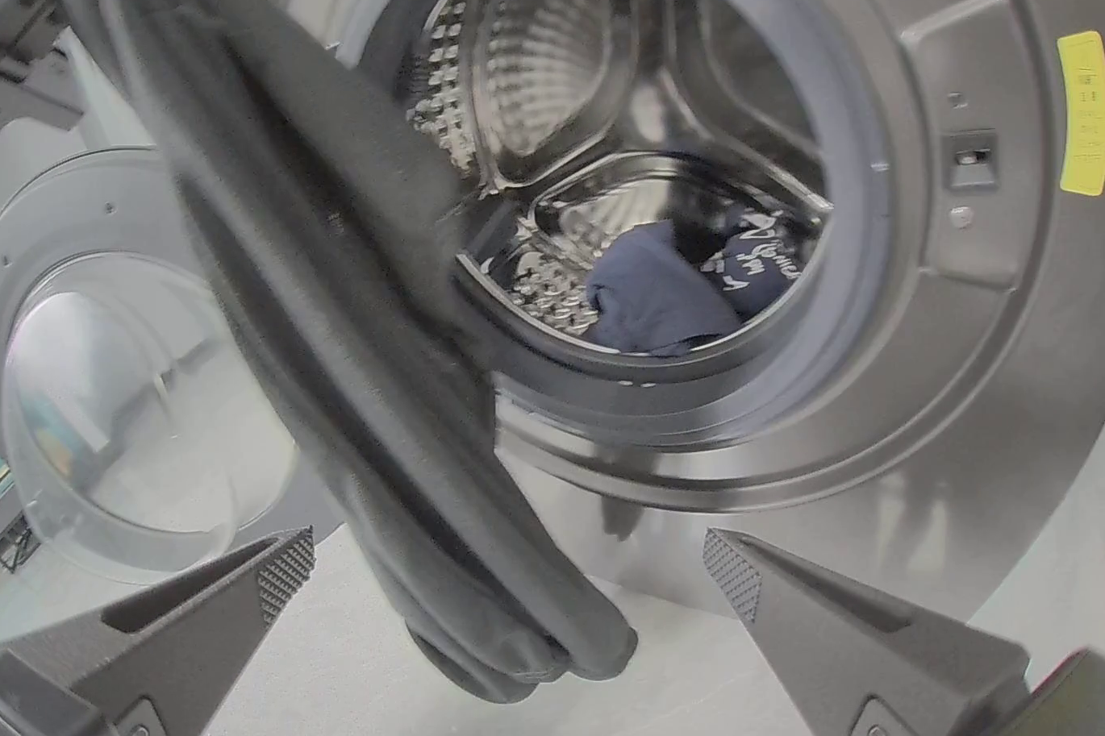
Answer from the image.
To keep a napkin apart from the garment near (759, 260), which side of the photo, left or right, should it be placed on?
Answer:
left
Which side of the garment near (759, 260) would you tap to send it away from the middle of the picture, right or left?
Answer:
left
